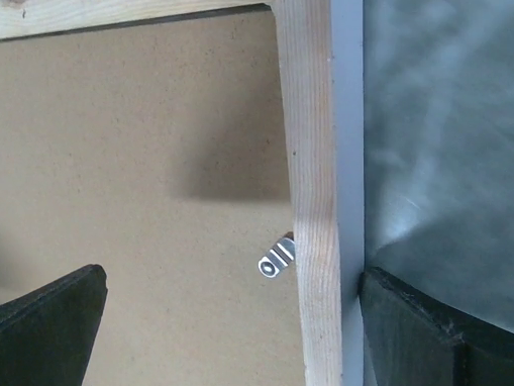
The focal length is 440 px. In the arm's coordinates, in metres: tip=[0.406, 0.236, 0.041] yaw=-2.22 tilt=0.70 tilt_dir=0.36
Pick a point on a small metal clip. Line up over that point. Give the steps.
Small metal clip: at (277, 258)
Spot straight below the gripper: (267, 246)
Gap right in the image ≈ 0.005 m
Gap up in the image ≈ -0.003 m
Image right, in the arm's axes = (cos(yaw), sin(yaw)) = (cos(-2.22), sin(-2.22)) = (-0.605, -0.797)
Image up, in the arm's axes = (-sin(yaw), cos(yaw)) = (0.797, -0.605)
Move = gap right × image right + gap up × image up = 0.005 × (-0.605, -0.797) + (-0.003) × (0.797, -0.605) = (-0.005, -0.002) m
Goal = tip + move = (0.406, 0.236) + (-0.005, -0.002) = (0.401, 0.234) m
Length of the move = √((-0.005)² + (-0.002)²) = 0.005 m
Lined up already (within 0.02 m)? 0.005 < 0.02, so yes
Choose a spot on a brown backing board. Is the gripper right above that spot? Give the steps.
Brown backing board: at (99, 146)
Spot straight below the gripper: (267, 246)
Gap right in the image ≈ -0.088 m
Gap up in the image ≈ 0.022 m
Image right, in the arm's axes = (cos(yaw), sin(yaw)) = (cos(-2.22), sin(-2.22)) = (-0.605, -0.797)
Image up, in the arm's axes = (-sin(yaw), cos(yaw)) = (0.797, -0.605)
Move = gap right × image right + gap up × image up = -0.088 × (-0.605, -0.797) + 0.022 × (0.797, -0.605) = (0.071, 0.057) m
Goal = tip + move = (0.406, 0.236) + (0.071, 0.057) = (0.477, 0.293) m
Length of the move = √(0.071² + 0.057²) = 0.091 m
Lined up (within 0.02 m)? 0.091 ≥ 0.02, so no
